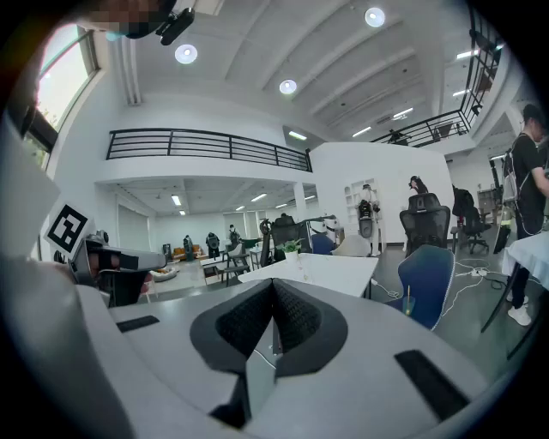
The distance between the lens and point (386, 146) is 2.54m.
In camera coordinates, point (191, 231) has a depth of 6.15m.
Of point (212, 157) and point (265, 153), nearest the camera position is point (212, 157).
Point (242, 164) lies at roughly 3.09m from the camera.
